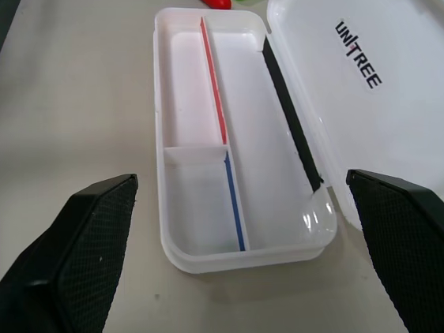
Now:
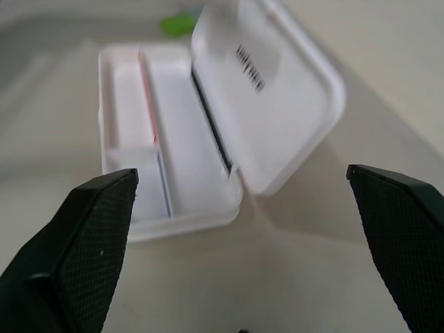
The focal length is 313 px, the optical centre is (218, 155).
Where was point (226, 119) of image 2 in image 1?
[314, 119]
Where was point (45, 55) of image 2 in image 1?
[91, 15]
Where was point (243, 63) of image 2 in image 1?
[345, 46]
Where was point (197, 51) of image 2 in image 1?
[274, 23]
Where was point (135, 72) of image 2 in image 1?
[196, 42]
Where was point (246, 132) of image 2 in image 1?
[345, 142]
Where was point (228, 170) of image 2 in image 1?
[313, 188]
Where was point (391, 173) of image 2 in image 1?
on the gripper
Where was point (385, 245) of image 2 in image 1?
on the gripper
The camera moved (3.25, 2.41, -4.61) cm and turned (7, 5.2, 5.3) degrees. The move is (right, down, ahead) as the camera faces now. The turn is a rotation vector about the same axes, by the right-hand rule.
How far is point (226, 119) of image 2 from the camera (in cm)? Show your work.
Match in image 1: (314, 119)
Lens distortion: small
Corrected for the turn = (314, 119) rotated by (-7, -5.2, -5.3) degrees = (281, 151)
Parallax in x = 281 - 226 = 55 px
Pixels from centre = 281 - 218 = 63 px
Depth = (focal length · move right - pixels from centre · move ahead) / parallax = (313 · 3.25 - 63 · (-4.61)) / 55 = (1017.25 - (-290.43)) / 55 = 1307.68 / 55 = 23.8 cm
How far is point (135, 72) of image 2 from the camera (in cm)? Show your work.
Match in image 1: (196, 42)
Lens distortion: small
Corrected for the turn = (196, 42) rotated by (-7, -5.2, -5.3) degrees = (160, 86)
Parallax in x = 160 - 135 = 25 px
Pixels from centre = 160 - 218 = -58 px
Depth = (focal length · move right - pixels from centre · move ahead) / parallax = (313 · 3.25 - (-58) · (-4.61)) / 25 = (1017.25 - 267.38) / 25 = 749.87 / 25 = 30.0 cm
